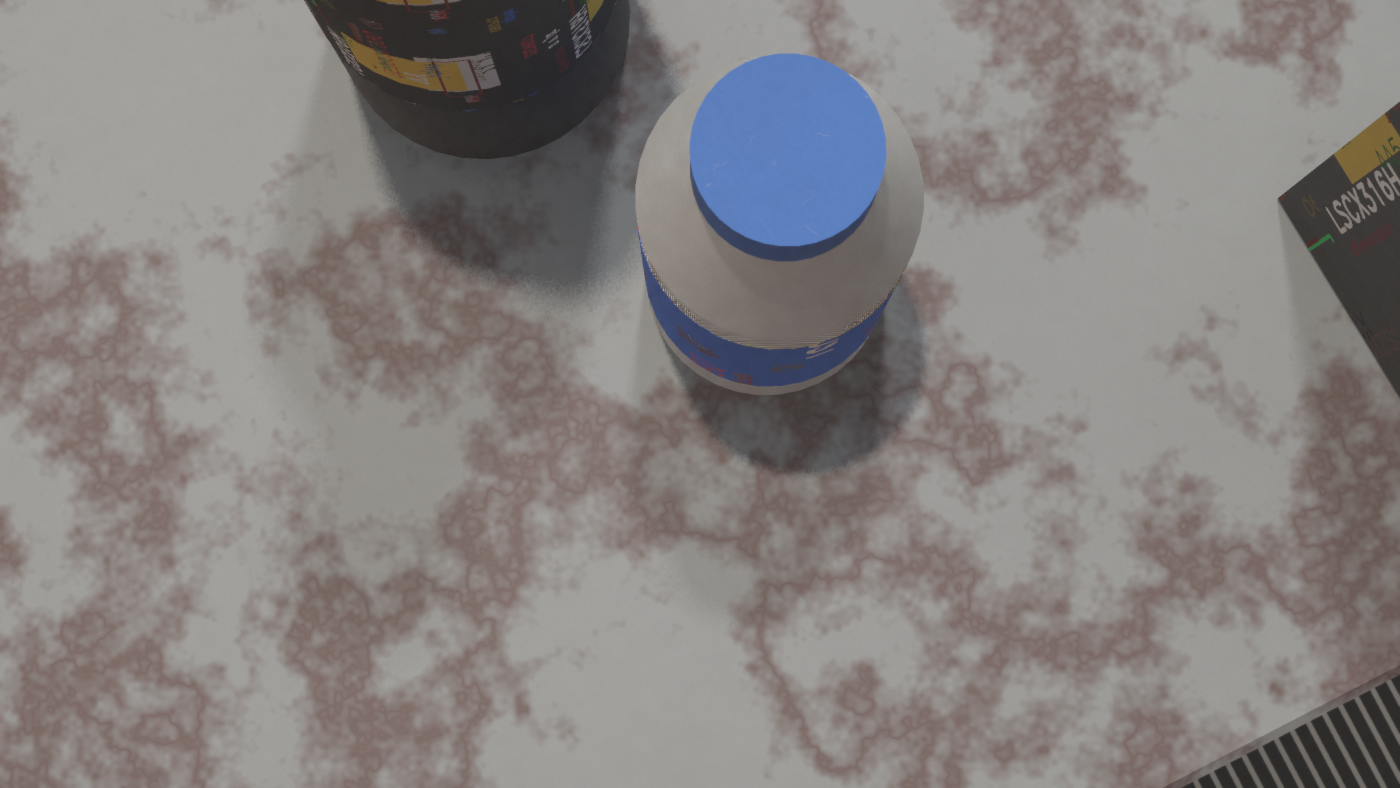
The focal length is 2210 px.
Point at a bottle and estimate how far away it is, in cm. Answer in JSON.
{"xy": [775, 220], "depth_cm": 33.5}
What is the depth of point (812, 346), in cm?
38.1
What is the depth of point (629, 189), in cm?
45.1
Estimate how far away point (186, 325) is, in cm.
44.7
